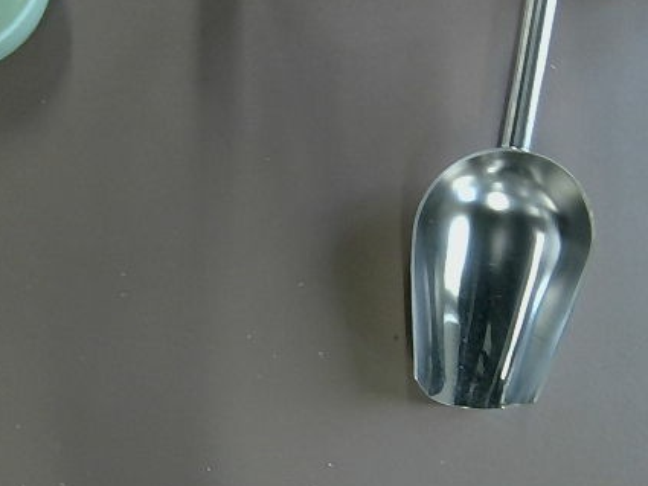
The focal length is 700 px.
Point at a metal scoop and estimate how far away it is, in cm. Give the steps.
Location: (503, 224)
Edges: (443, 173), (592, 218)
Apparent span = sqrt((592 - 443)^2 + (218 - 173)^2) = 156 px
Real span: about 8.3 cm
Distance from the camera = focal length * real span / apparent span = 700 * 8.3 / 156 = 37.2 cm
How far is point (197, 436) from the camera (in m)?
0.410
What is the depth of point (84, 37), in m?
0.429
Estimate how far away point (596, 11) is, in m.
0.431
